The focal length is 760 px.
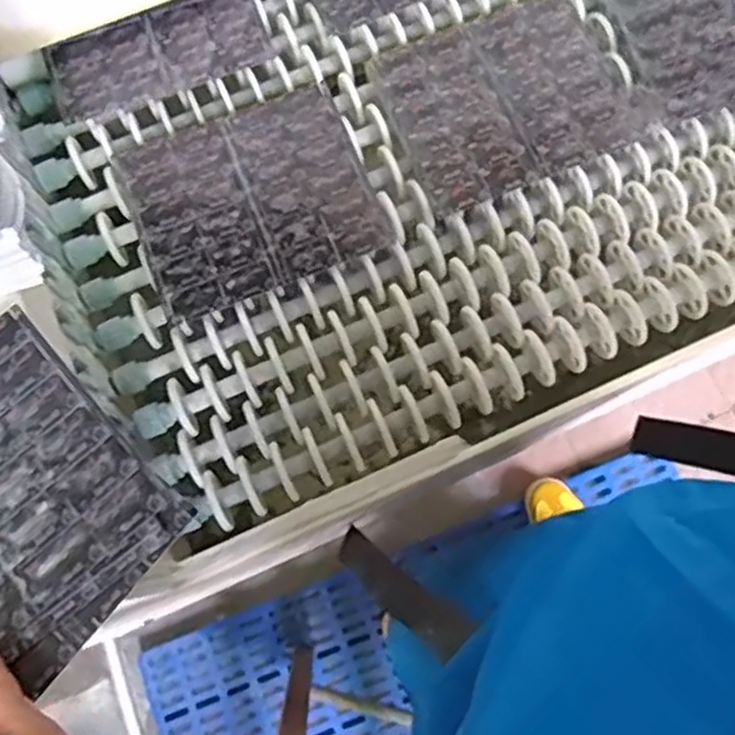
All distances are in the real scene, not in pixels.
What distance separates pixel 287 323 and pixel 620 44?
0.334m

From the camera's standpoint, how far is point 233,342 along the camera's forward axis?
54.6 centimetres

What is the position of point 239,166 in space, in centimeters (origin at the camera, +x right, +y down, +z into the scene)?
(-9.4, -14.8, 55.4)

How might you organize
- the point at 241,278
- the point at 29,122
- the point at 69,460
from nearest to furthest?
the point at 69,460 → the point at 241,278 → the point at 29,122

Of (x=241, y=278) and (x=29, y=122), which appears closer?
(x=241, y=278)

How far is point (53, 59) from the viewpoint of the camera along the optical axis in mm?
589

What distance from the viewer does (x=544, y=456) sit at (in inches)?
57.22

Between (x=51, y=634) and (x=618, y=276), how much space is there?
0.434 m

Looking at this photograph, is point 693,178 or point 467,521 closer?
point 693,178

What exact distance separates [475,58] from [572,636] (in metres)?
0.443

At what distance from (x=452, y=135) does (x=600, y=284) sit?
0.155 m

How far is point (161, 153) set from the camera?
0.561m

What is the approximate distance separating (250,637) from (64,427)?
1098 millimetres

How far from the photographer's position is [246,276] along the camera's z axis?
53.7 cm

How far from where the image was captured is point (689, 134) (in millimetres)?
571

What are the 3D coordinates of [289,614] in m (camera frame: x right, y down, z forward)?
(-0.144, 0.453, 1.418)

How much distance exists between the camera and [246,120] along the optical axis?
565mm

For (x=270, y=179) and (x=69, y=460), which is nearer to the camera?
(x=69, y=460)

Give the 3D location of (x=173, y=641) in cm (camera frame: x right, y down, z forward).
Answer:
(-35.7, 50.3, 142.7)

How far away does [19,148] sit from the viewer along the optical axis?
1.903ft

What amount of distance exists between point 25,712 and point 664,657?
0.290 meters

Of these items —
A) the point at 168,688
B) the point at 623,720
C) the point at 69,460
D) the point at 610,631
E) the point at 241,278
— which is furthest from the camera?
the point at 168,688

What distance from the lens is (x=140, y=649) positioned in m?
1.425
